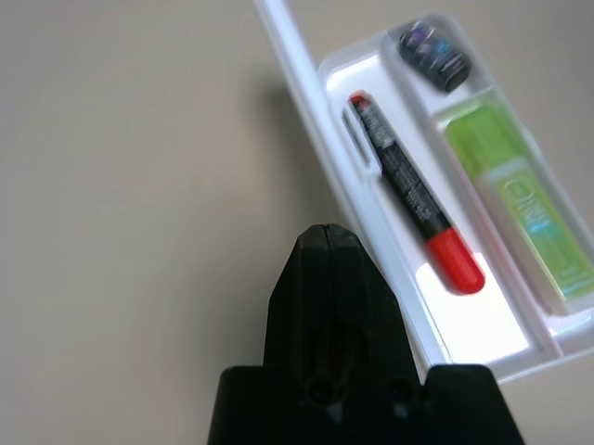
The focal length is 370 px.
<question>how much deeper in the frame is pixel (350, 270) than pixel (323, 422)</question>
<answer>4 cm.</answer>
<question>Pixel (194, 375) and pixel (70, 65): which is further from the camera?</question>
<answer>Pixel (70, 65).</answer>
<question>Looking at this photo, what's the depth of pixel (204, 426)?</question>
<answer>19 cm.</answer>
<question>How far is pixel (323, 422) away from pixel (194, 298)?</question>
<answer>17 cm.</answer>
